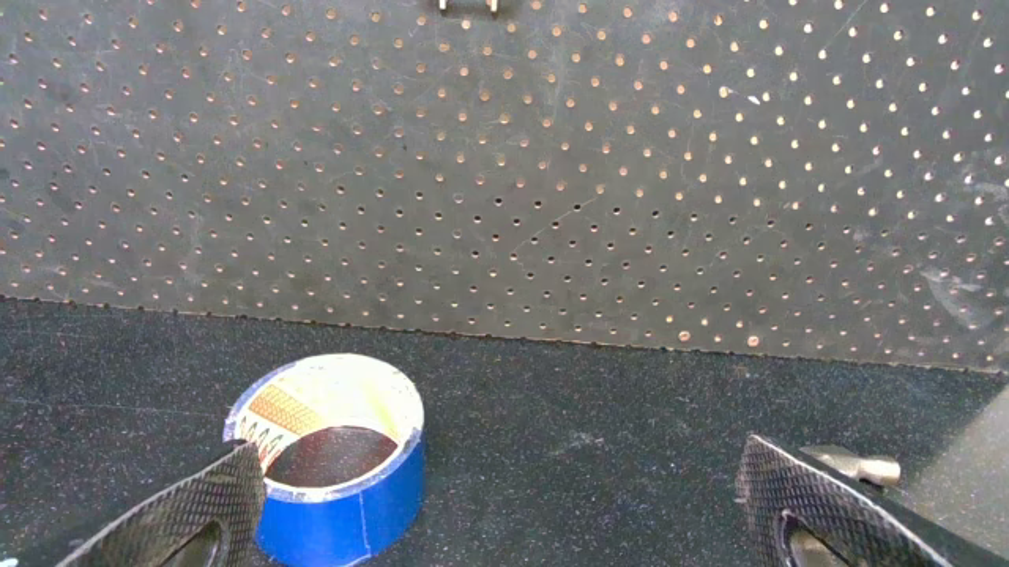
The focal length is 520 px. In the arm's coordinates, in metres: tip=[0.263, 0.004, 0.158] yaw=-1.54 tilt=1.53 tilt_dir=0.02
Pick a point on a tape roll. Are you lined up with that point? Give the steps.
Tape roll: pixel (331, 525)
Going straight down, the gripper lands: below the picture
Error right in the picture ≈ -0.063 m
Error up in the picture ≈ 0.061 m
Picture right, in the arm's axes = (cos(yaw), sin(yaw)) = (cos(-1.54), sin(-1.54)) = (0.031, -1.000)
Picture up, in the arm's axes = (-sin(yaw), cos(yaw)) = (1.000, 0.031)
Move = error right * picture right + error up * picture up = -0.063 * (0.031, -1.000) + 0.061 * (1.000, 0.031) = (0.059, 0.065) m
New position = tip + move = (0.263, 0.004) + (0.059, 0.065) = (0.322, 0.069) m
Distance to move = sqrt(0.059^2 + 0.065^2) = 0.088 m
Lined up (within 0.02 m)? 0.088 >= 0.02, so no
